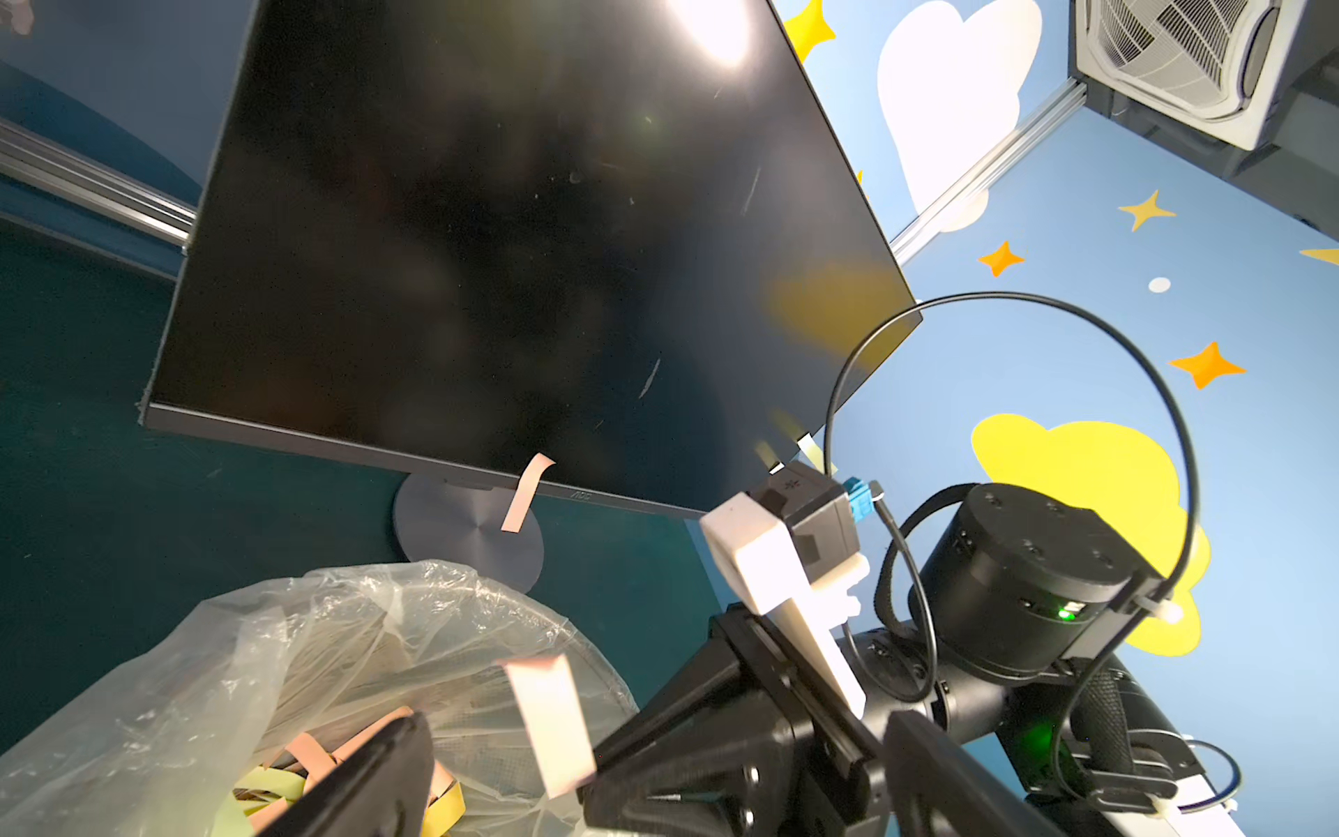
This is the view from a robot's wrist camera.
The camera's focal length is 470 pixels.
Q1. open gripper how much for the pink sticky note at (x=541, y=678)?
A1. Roughly 1.8 cm.

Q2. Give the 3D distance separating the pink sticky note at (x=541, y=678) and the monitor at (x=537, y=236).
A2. Close to 23.0 cm.

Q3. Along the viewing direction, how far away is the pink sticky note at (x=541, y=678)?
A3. Close to 15.1 cm.

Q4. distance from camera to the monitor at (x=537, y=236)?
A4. Roughly 27.8 cm.

